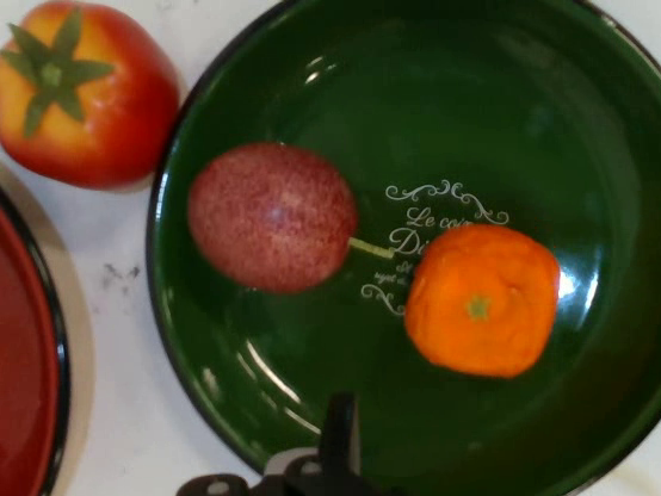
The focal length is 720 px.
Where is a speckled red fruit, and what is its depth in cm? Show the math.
Location: (272, 217)
Edges: (188, 198), (352, 235)
Size in the image = √((352 - 188)² + (235 - 198)²) = 168 px
True size ≈ 6.4 cm
Depth = focal length · true size / size in the image = 720 · 6.4 / 168 = 27.4 cm
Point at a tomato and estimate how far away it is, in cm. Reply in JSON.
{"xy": [81, 93], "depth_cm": 27.4}
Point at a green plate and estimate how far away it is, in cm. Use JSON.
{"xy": [622, 156], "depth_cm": 30.1}
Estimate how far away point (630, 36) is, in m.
0.281
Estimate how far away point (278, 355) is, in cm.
32.4
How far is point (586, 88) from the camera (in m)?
0.300
